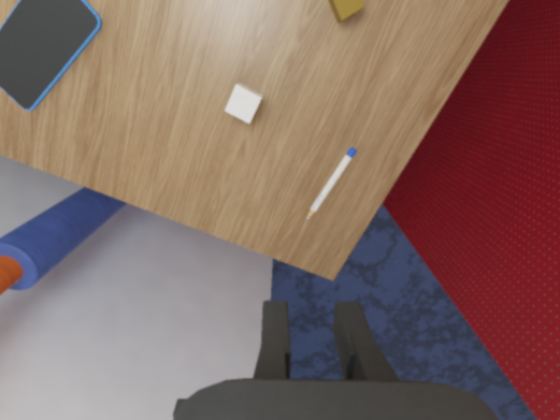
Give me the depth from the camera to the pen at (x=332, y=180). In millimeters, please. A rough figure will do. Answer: 426
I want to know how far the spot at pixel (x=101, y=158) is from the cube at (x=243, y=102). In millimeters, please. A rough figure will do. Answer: 218
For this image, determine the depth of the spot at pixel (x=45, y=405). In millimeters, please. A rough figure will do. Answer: 461
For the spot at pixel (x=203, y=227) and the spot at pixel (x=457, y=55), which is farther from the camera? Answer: spot at pixel (x=203, y=227)
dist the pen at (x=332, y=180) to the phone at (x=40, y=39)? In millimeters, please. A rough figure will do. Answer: 391
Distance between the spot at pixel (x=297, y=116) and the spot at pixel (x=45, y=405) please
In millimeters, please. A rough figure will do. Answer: 562
